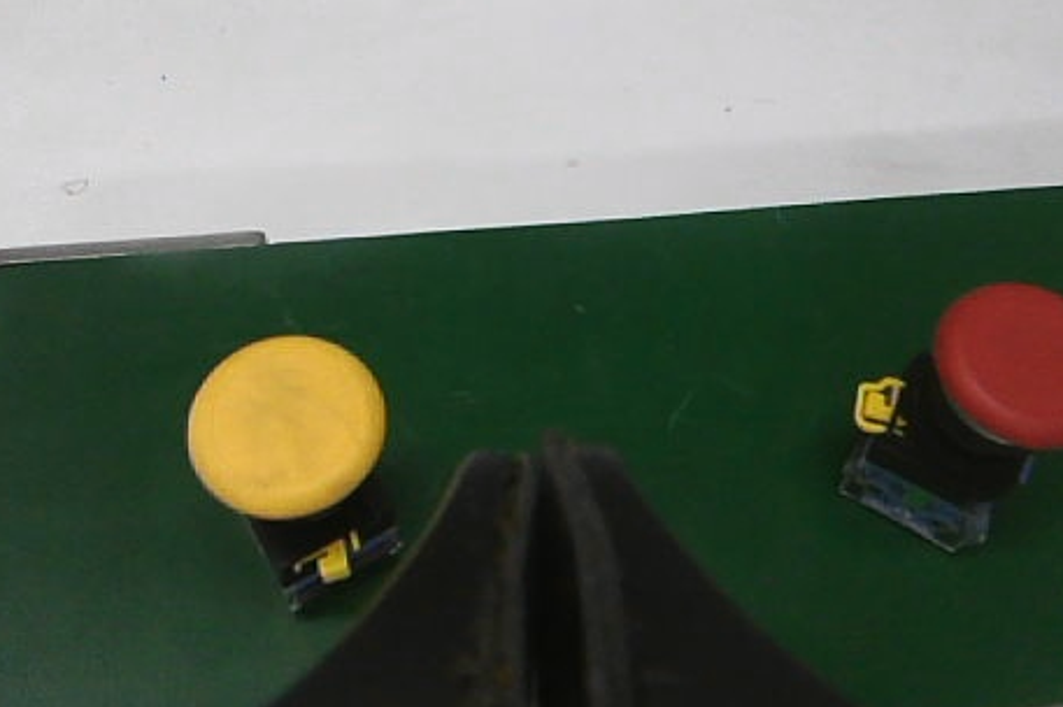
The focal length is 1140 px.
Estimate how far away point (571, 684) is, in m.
0.09
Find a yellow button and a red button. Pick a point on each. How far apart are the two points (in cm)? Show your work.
Yellow button: at (289, 415), depth ≈ 23.7 cm
Red button: at (1029, 363), depth ≈ 25.7 cm
Gap across the image ≈ 16.2 cm
Depth gap = 25.7 - 23.7 = 2.0 cm
Distance = √(gap across the image² + depth gap²) = √(16.2² + 2.0²) = 16.3 cm
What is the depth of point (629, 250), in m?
0.33
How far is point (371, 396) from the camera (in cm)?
24.1
